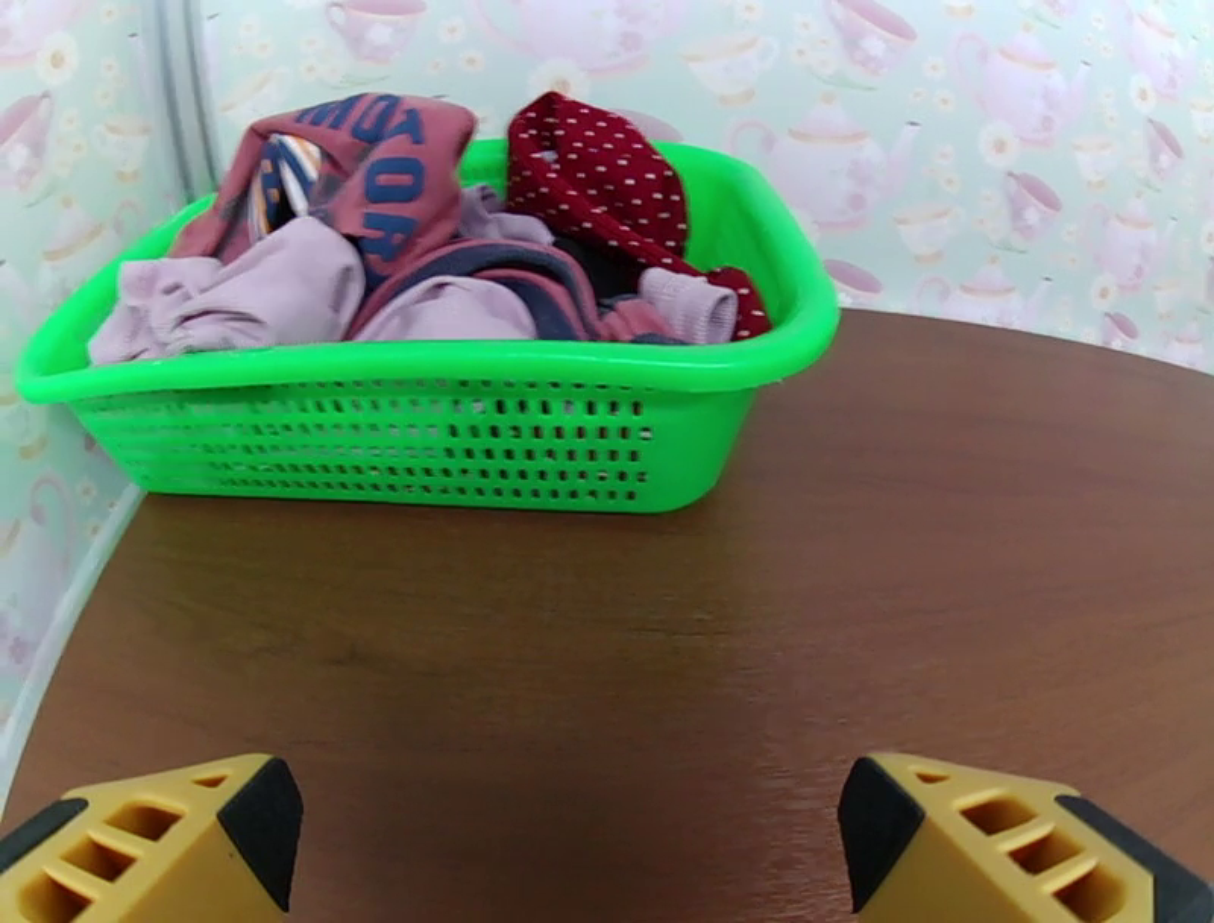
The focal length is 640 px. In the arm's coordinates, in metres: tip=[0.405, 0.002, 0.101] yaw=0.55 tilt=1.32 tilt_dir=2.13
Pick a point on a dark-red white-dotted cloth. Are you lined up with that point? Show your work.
Dark-red white-dotted cloth: at (607, 176)
Where the gripper would land if lowered straight down: (595, 895)
Offset right in the picture ≈ 0.015 m
Offset up in the picture ≈ 0.311 m
Picture right, in the arm's axes = (cos(yaw), sin(yaw)) = (cos(0.55), sin(0.55)) = (0.853, 0.523)
Picture up, in the arm's axes = (-sin(yaw), cos(yaw)) = (-0.523, 0.853)
Move = offset right × picture right + offset up × picture up = 0.015 × (0.853, 0.523) + 0.311 × (-0.523, 0.853) = (-0.150, 0.273) m
New position = tip + move = (0.405, 0.002) + (-0.150, 0.273) = (0.255, 0.275) m
Distance to move = √((-0.150)² + 0.273²) = 0.311 m
Lined up (within 0.02 m)? 0.311 ≥ 0.02, so no
